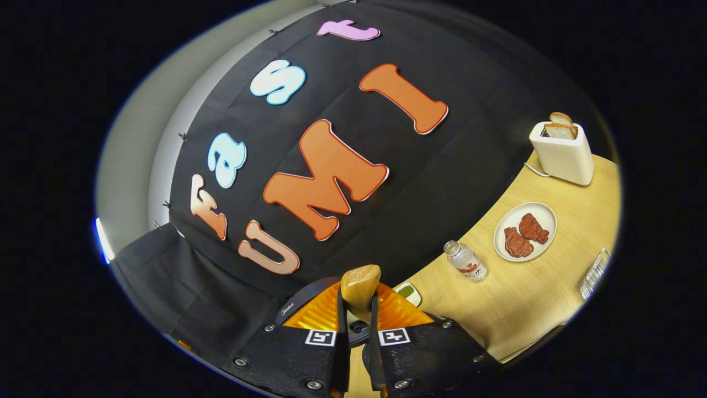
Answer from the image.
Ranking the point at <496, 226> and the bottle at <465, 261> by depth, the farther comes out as the point at <496, 226>.
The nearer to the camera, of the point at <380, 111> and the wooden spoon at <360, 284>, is the wooden spoon at <360, 284>.
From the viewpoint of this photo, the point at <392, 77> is 0.418 m away.
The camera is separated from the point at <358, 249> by 0.628 m.
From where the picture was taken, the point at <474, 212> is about 0.552 m away.
